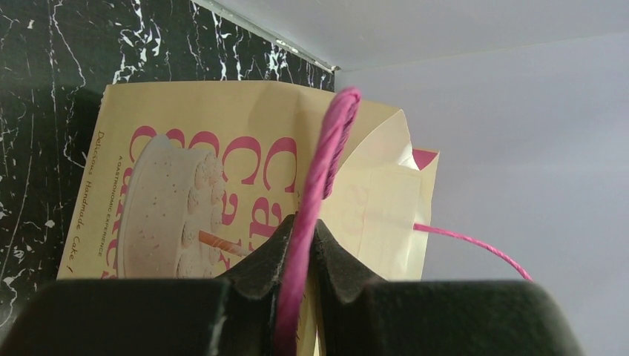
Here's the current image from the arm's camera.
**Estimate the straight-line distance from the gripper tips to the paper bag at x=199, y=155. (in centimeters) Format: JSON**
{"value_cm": 7.7}

